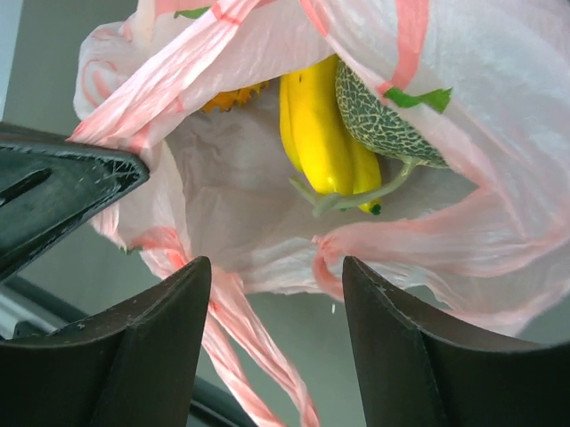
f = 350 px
The z-distance from the camera to the firm bananas at (x=316, y=133) is 9.0 in.
Between the point at (x=107, y=262) and the point at (x=448, y=234), the one lying at greater depth is the point at (x=107, y=262).
The point at (x=442, y=105) is at a depth of 5.3 in.
The depth at the point at (x=212, y=123) is 14.0 in.
The distance from the camera to the point at (x=484, y=338) comes out to 2.7 in.
The camera is separated from the point at (x=536, y=140) by 5.7 in.
Between the firm bananas at (x=316, y=133) and the point at (x=248, y=221), the distance is 5.3 in.
